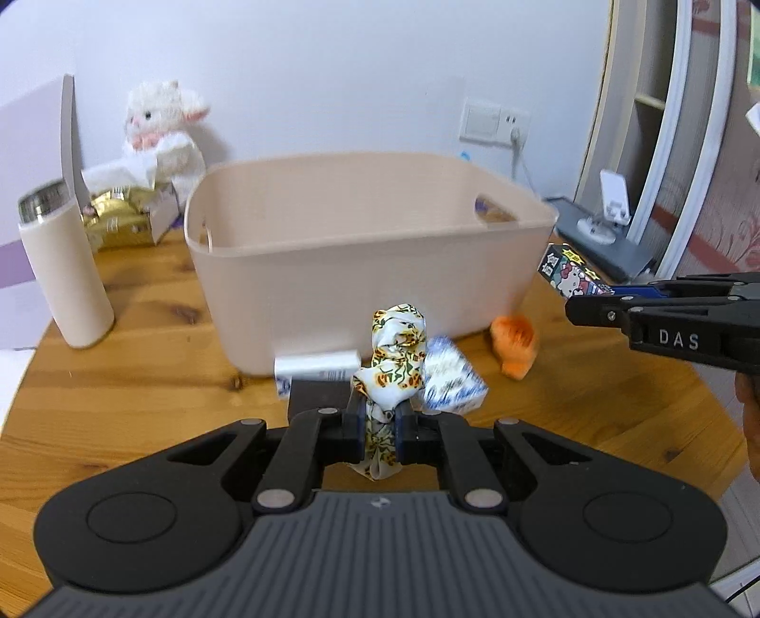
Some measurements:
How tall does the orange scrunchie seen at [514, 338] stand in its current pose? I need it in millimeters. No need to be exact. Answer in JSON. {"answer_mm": 27}
